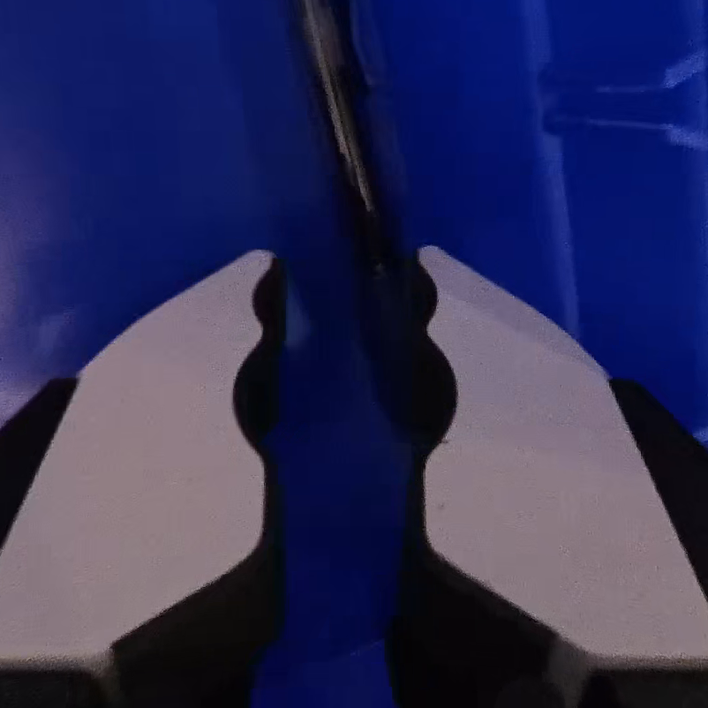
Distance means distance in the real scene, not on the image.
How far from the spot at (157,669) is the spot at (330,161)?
10.4 centimetres
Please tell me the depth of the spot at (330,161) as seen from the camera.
14.3 centimetres
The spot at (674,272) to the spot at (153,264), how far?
9.5 centimetres
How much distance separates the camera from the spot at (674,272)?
8.9 centimetres
